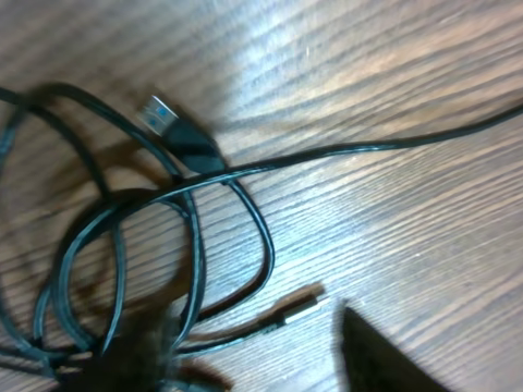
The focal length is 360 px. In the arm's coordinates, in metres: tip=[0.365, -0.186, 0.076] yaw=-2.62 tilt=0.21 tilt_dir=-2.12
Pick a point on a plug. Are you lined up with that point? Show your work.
Plug: at (187, 142)
Spot straight below the gripper: (227, 207)
Offset right in the image ~ -0.017 m
Offset up in the image ~ 0.033 m
Image right, in the arm's axes = (cos(yaw), sin(yaw)) = (cos(-2.62), sin(-2.62)) = (-0.867, -0.498)
Image up, in the arm's axes = (-sin(yaw), cos(yaw)) = (0.498, -0.867)
Move = offset right * image right + offset up * image up = -0.017 * (-0.867, -0.498) + 0.033 * (0.498, -0.867) = (0.031, -0.020) m
Goal = tip + move = (0.365, -0.186) + (0.031, -0.020) = (0.396, -0.206) m
Length of the move = sqrt(0.031**2 + (-0.020)**2) = 0.037 m
Lined up (within 0.02 m)? 0.037 >= 0.02, so no
